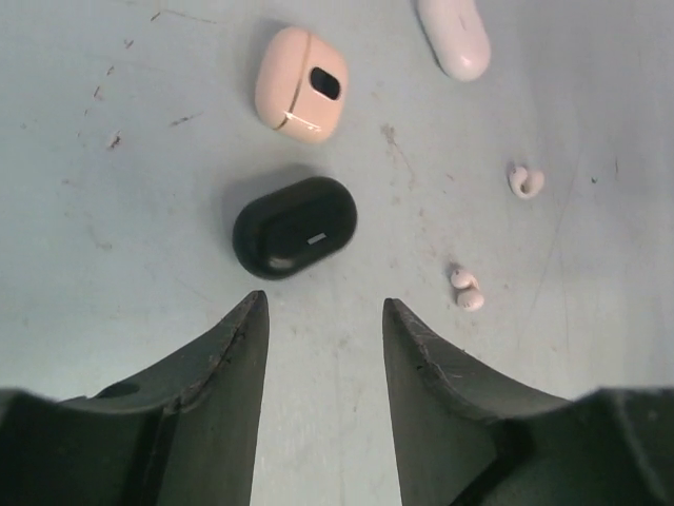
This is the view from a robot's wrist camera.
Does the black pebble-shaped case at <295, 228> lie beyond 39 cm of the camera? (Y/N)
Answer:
N
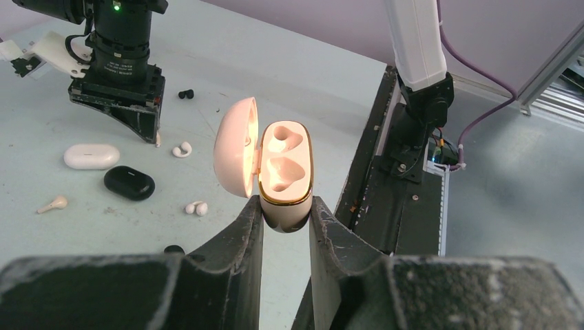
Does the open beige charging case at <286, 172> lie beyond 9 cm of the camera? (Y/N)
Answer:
Y
